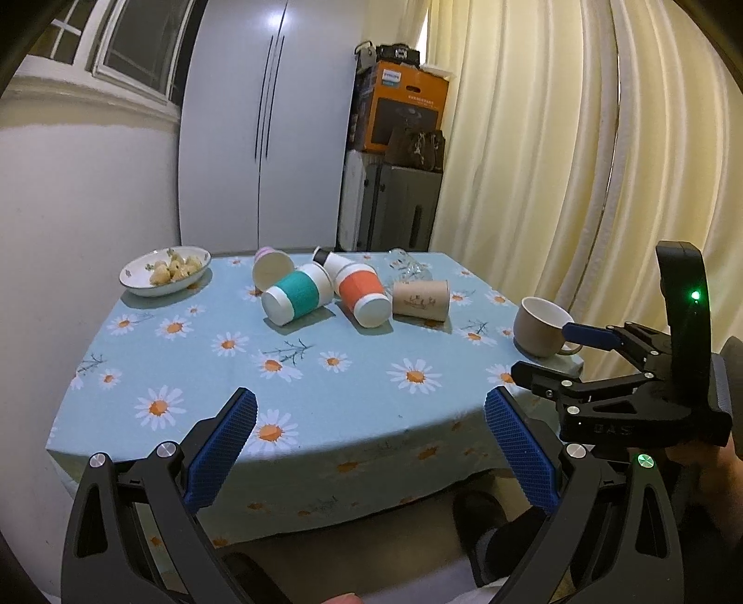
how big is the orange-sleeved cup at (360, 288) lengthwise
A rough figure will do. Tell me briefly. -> About 11 cm, I think.
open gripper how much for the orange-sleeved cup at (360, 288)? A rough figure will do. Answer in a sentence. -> I'd estimate 6 cm.
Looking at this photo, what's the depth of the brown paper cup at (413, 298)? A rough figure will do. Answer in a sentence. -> The brown paper cup at (413, 298) sits about 44 cm away.
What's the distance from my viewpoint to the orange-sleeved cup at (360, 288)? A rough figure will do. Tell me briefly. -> Somewhere near 42 cm.
